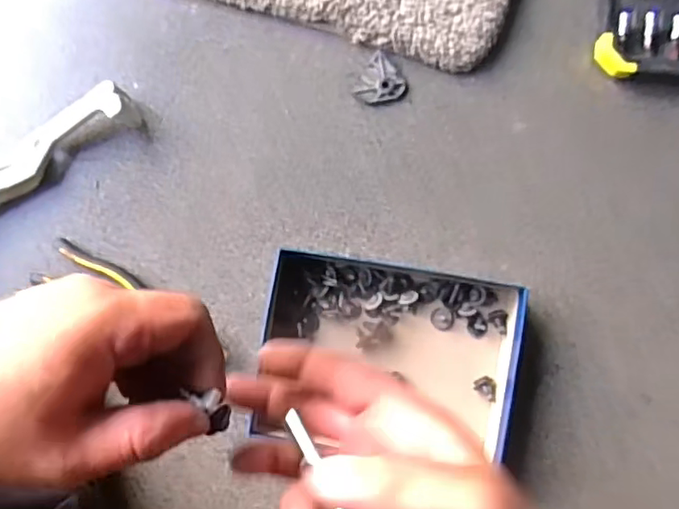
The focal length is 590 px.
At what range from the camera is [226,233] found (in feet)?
1.877

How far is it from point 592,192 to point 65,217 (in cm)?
50.5

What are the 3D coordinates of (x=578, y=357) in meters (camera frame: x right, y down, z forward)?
(0.222, 0.097, 0.568)

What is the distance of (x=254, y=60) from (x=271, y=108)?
0.051m

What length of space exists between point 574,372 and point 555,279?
8.9 cm

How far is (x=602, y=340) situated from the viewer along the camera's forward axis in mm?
572

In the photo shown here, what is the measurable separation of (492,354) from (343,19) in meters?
0.345

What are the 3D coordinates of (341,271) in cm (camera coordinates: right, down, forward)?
(0.0, 1.7, 56.1)

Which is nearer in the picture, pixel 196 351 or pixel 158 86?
pixel 196 351

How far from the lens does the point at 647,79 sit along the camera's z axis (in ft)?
1.970

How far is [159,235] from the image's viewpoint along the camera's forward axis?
0.567 meters

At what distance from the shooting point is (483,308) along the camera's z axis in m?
0.559

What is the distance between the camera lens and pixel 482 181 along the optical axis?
0.580 metres

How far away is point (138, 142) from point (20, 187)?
0.395ft

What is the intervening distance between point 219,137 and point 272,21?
0.125 metres

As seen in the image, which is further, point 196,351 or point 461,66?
point 461,66

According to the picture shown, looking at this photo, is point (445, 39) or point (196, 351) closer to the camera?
point (196, 351)

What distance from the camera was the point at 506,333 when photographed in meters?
0.554

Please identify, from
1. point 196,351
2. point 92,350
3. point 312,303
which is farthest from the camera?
point 312,303

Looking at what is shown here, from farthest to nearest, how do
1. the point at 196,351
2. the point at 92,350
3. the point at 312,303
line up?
the point at 312,303 > the point at 196,351 > the point at 92,350

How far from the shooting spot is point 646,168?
0.585 metres

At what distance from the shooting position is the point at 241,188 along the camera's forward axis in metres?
0.577

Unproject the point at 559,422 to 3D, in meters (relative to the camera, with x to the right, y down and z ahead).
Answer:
(0.204, 0.158, 0.561)
